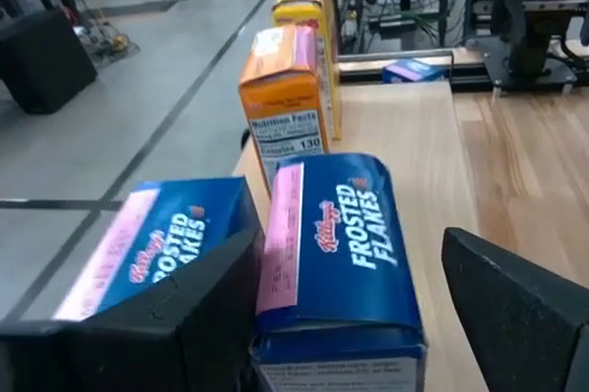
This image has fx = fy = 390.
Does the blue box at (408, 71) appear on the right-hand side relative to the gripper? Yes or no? yes
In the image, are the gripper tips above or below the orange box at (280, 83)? below
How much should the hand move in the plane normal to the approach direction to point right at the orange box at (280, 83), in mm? left by 31 millimeters and up by 34 millimeters
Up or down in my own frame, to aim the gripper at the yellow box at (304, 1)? up
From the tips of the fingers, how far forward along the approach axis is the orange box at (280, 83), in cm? 10.3 centimeters
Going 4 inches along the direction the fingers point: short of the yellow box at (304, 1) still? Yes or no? yes
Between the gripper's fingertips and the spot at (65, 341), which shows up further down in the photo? the spot at (65, 341)
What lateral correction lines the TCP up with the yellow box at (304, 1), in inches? left by 0.9 inches
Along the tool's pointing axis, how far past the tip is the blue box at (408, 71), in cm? 41.8 centimeters
